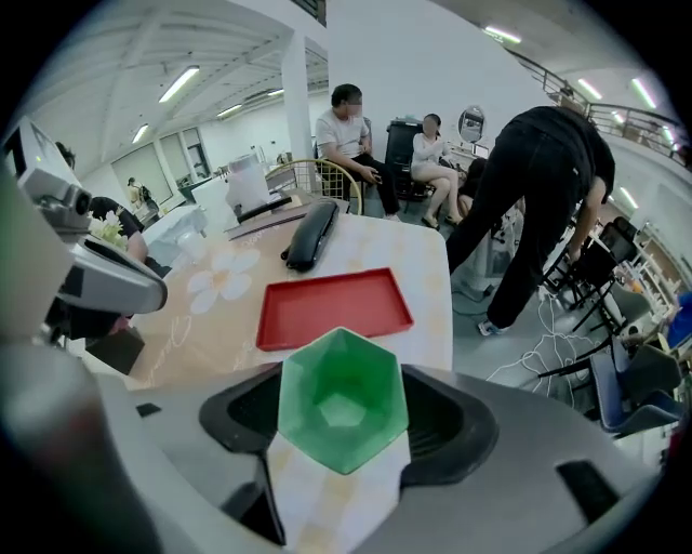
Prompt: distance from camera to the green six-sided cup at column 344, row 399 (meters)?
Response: 0.131 m

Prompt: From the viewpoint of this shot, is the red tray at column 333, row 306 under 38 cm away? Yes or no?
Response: yes

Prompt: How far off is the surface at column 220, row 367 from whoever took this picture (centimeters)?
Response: 16.8 cm

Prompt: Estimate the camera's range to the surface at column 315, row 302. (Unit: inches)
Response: 9.0 in

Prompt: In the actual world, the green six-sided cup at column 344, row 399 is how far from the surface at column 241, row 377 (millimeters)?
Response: 99 mm

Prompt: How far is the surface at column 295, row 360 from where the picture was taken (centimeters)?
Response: 9.6 cm

